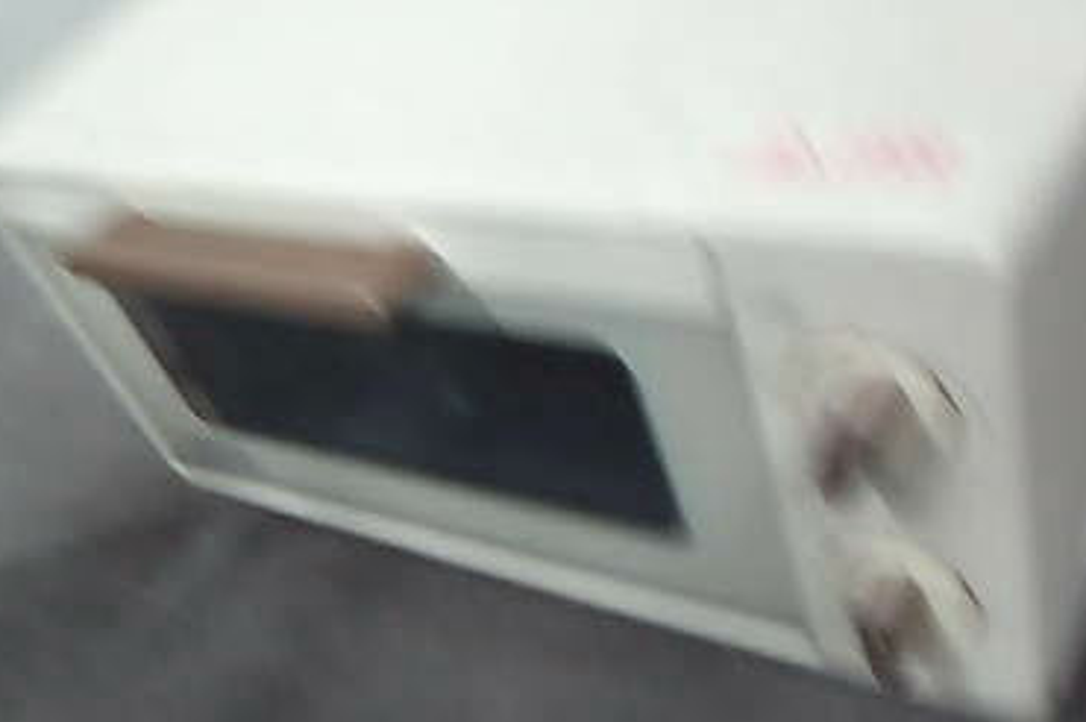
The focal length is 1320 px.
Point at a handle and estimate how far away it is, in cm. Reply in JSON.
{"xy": [339, 283], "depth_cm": 34.1}
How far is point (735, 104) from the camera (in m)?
0.31
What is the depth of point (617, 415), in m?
0.36
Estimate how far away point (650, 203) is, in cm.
29.3
